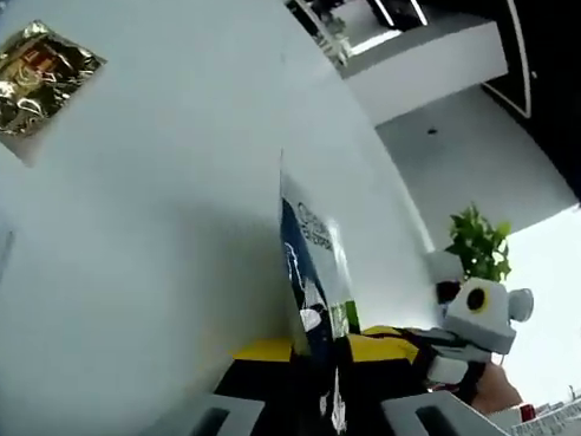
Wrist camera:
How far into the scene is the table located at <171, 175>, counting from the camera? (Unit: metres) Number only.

0.102

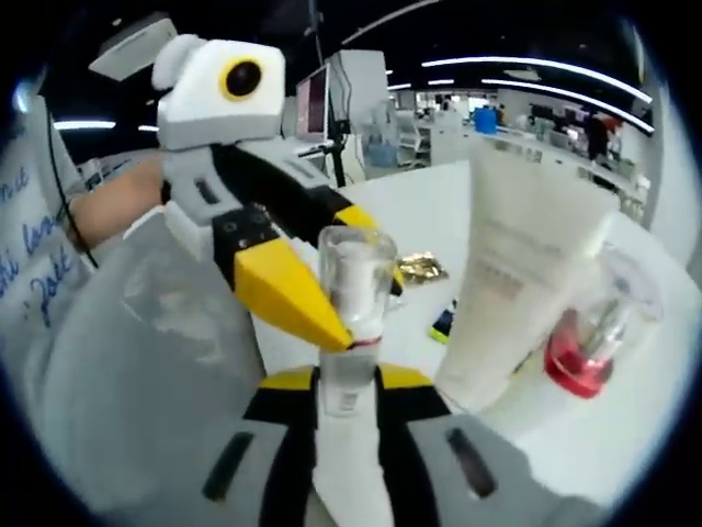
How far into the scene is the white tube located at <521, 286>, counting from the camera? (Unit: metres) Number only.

0.070

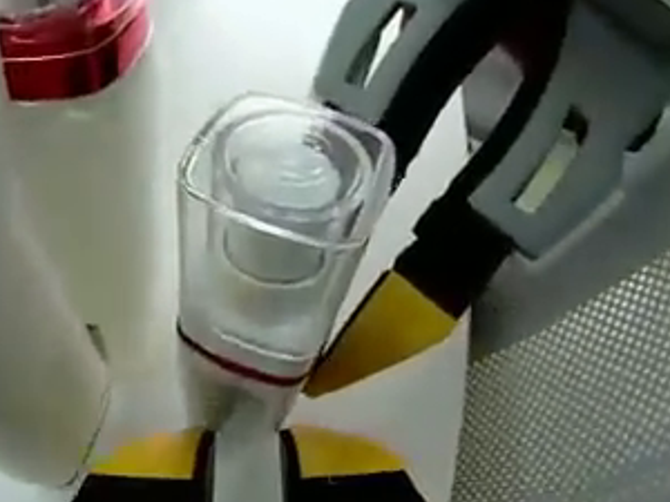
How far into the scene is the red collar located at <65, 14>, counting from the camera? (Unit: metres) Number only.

0.060

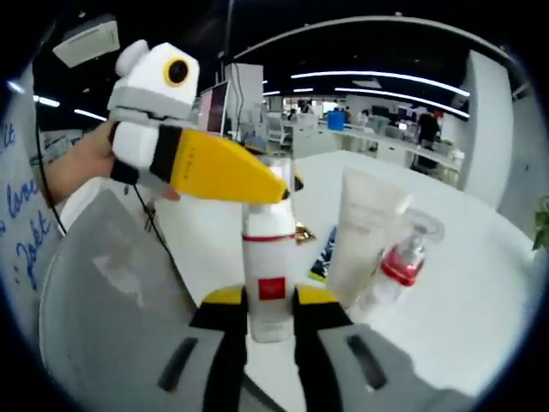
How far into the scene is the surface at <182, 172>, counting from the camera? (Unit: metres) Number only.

0.069

